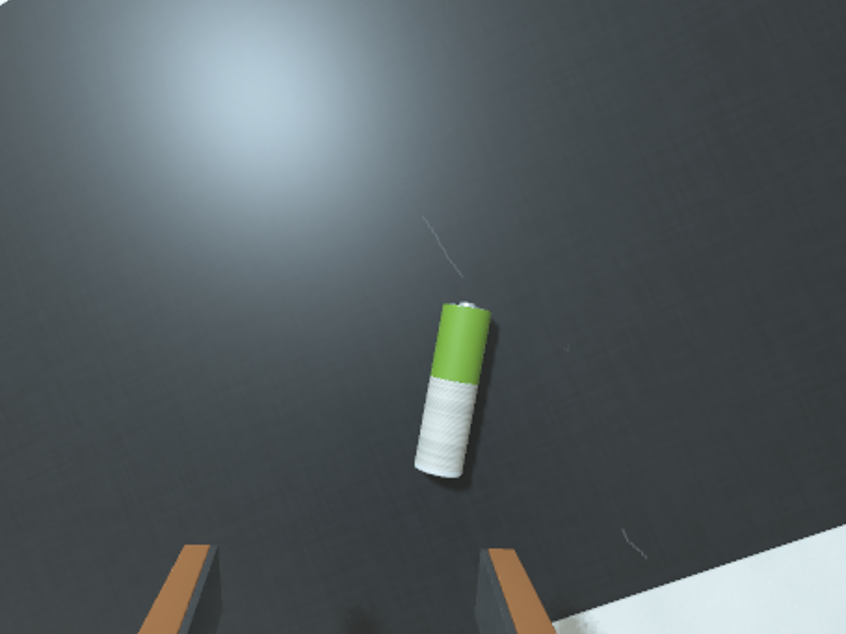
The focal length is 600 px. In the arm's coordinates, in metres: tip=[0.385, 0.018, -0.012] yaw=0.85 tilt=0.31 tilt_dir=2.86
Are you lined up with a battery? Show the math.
Battery: pixel (452, 389)
Spot straight below the gripper: (377, 495)
Gap right in the image ≈ 0.023 m
Gap up in the image ≈ 0.036 m
Image right, in the arm's axes = (cos(yaw), sin(yaw)) = (cos(0.85), sin(0.85)) = (0.660, 0.751)
Image up, in the arm's axes = (-sin(yaw), cos(yaw)) = (-0.751, 0.660)
Move = gap right × image right + gap up × image up = 0.023 × (0.660, 0.751) + 0.036 × (-0.751, 0.660) = (-0.012, 0.041) m
Goal = tip + move = (0.385, 0.018) + (-0.012, 0.041) = (0.373, 0.059) m
Length of the move = √((-0.012)² + 0.041²) = 0.043 m
Lined up (within 0.02 m)? 0.043 ≥ 0.02, so no
